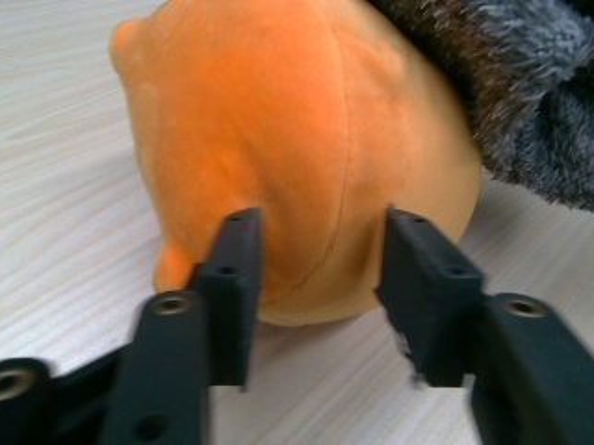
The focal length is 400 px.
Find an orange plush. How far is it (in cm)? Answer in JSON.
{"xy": [297, 115], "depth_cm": 11.1}
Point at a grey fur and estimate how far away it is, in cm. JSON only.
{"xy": [565, 127], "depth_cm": 14.2}
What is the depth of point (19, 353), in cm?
14.7
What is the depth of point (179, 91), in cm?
12.4
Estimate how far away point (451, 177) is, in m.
0.124
